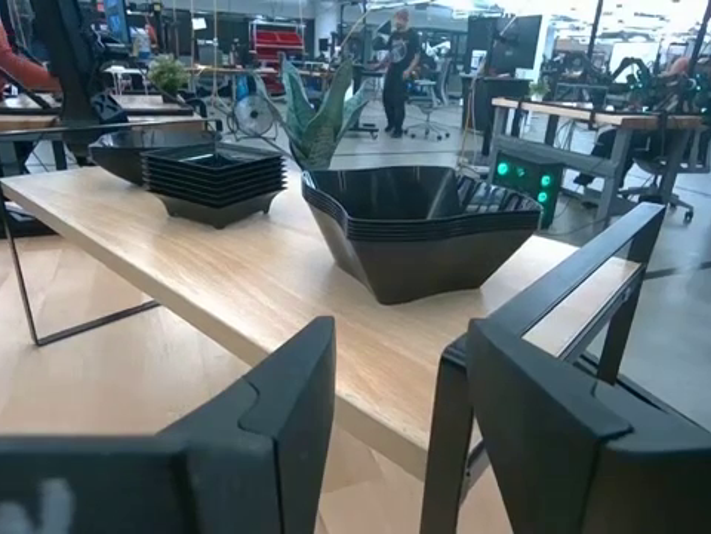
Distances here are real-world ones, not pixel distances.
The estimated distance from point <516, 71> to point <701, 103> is 1.075 m.
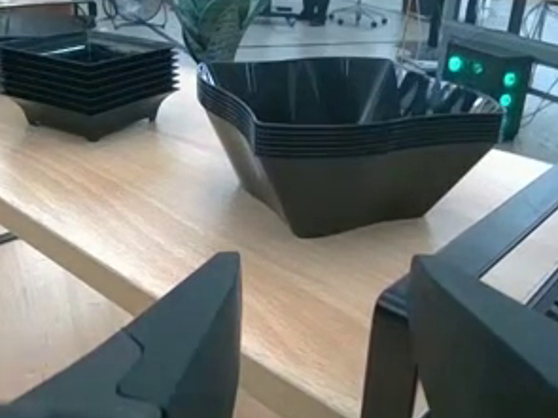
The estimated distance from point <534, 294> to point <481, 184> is 0.090 m.
